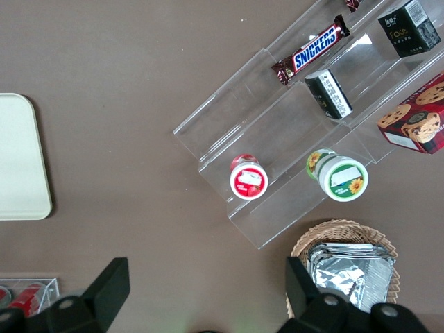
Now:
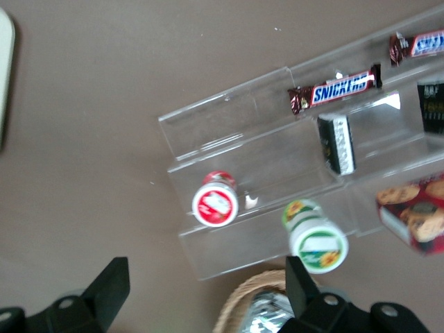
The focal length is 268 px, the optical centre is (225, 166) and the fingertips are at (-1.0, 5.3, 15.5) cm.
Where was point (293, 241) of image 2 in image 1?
[322, 182]
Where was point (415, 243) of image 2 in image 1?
[421, 145]
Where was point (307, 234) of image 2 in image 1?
[331, 172]
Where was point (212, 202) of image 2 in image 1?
[246, 179]
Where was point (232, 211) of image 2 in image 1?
[264, 180]
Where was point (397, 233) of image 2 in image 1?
[405, 144]
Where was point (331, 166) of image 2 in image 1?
[331, 115]
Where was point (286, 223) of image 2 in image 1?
[311, 173]
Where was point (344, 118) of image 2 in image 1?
[327, 71]
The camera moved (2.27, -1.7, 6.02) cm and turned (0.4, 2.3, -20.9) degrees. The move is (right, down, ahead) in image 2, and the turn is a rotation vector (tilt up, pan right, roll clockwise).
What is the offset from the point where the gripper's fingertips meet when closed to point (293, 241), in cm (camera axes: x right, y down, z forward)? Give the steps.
In image 1: (322, 182)
Lens distortion: small
Corrected for the turn = (322, 182) rotated by (-0.4, -2.3, 20.9) degrees = (298, 215)
Shift in y = 215 − 241 = -26 px
Pixels from centre = 215 − 166 = 49 px
Depth = (focal length × move down − pixels from centre × move ahead) ÷ shift = (268 × (-1.7) − 49 × 6.02) ÷ (-26) = (-455.6 − 294.98) ÷ (-26) = -750.58 ÷ (-26) = 28.9 cm
Right of the camera = (x − centre x) × depth ÷ focal length = (293 − 225) × 28.9 ÷ 268 = 7.3 cm
Down from the camera = (y − centre y) × depth ÷ focal length = (241 − 166) × 28.9 ÷ 268 = 8.1 cm
Offset = (right, down, depth) − fingertips = (7.3, 8.1, 28.9) − (-1.0, 5.3, 15.5) = (8.3, 2.8, 13.4) cm
Between the fingers? no
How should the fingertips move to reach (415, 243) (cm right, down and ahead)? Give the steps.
In image 1: (421, 145)
Lens distortion: small
Corrected for the turn = (421, 145) rotated by (-0.4, -2.3, 20.9) degrees = (400, 215)
Shift in y = 215 − 243 = -28 px
Pixels from centre = 215 − 166 = 49 px
Depth = (focal length × move down − pixels from centre × move ahead) ÷ shift = (268 × (-1.7) − 49 × 6.02) ÷ (-28) = (-455.6 − 294.98) ÷ (-28) = -750.58 ÷ (-28) = 26.8 cm
Right of the camera ≈ 19.3 cm
Down from the camera ≈ 7.8 cm
Offset = (right, down, depth) − fingertips = (19.3, 7.8, 26.8) − (-1.0, 5.3, 15.5) = (20.3, 2.5, 11.3) cm
Between the fingers? no
